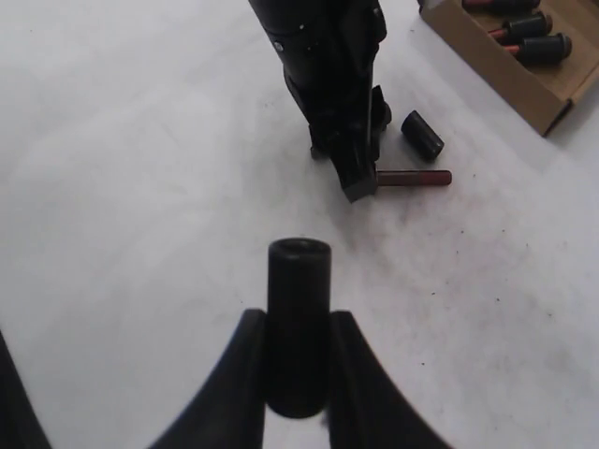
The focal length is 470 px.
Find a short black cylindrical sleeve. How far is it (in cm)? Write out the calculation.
Position in the image: (299, 275)
Endpoints: (265, 326), (330, 329)
Size in the image = sqrt((330 - 265)^2 + (329 - 326)^2) = 65 px
Real size ≈ 1.5 cm
Depth = focal length * real size / size in the image = 470 * 1.5 / 65 = 10.8 cm
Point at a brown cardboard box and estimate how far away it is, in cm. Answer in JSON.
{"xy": [501, 79], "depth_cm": 39.3}
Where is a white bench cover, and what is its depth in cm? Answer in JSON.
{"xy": [123, 187], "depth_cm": 35.3}
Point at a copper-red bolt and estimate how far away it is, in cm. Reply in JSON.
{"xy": [416, 177], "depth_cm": 35.5}
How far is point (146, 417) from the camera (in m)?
0.291
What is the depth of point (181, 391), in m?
0.297
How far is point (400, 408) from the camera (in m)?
0.085
